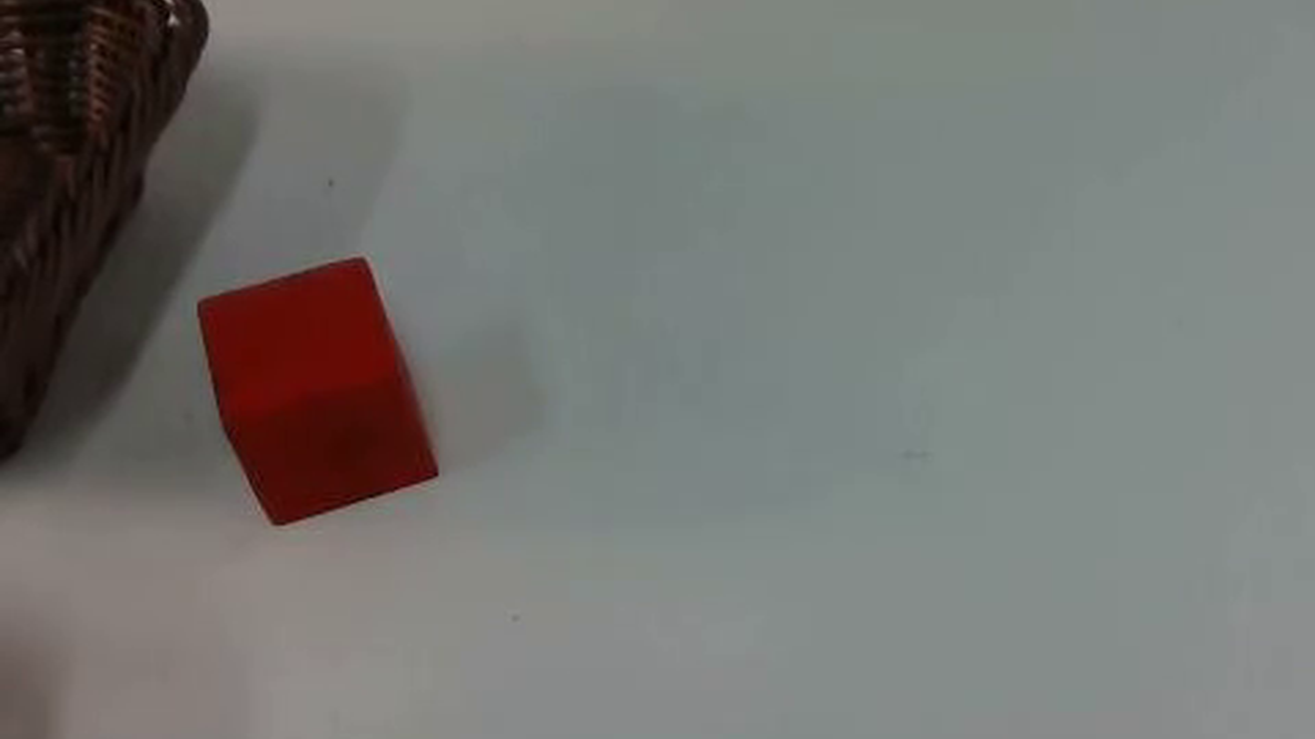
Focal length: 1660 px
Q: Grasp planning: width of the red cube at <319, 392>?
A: 4.9 cm
